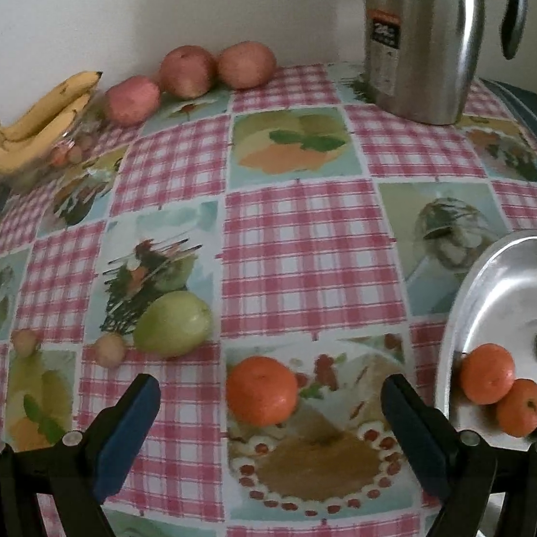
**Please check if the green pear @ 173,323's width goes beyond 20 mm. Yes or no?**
Yes.

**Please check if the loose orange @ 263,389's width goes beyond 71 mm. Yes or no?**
No.

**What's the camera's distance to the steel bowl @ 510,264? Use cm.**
15 cm.

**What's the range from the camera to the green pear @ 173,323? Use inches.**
6 in.

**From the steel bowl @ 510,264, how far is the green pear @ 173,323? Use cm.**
23 cm.

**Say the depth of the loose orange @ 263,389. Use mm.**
143 mm.

